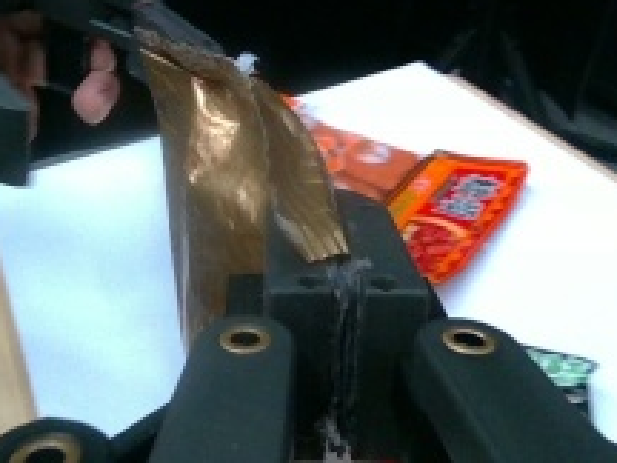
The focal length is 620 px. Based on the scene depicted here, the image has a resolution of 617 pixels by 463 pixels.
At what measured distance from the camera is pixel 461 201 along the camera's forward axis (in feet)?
1.71

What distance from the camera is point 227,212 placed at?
0.12 meters

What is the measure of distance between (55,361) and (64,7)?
0.28 metres

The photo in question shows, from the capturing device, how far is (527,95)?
5.307 ft

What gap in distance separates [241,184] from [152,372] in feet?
1.05

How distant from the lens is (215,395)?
63 millimetres

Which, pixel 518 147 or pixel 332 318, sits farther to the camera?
pixel 518 147

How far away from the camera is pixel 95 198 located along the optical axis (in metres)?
0.54

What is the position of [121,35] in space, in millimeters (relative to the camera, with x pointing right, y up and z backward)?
(-63, 66, -204)

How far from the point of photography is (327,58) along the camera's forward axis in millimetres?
1535

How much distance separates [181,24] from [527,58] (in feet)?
5.27

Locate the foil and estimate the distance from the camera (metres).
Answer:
[338,244], 0.093 metres

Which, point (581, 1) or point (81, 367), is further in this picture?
point (581, 1)

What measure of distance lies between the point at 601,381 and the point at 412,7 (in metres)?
1.35

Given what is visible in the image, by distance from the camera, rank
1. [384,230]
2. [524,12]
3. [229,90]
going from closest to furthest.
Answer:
1. [384,230]
2. [229,90]
3. [524,12]

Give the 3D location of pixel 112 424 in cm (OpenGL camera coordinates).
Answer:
(-12.0, -11.8, -37.3)

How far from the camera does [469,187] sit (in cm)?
53.9

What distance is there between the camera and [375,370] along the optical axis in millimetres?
82
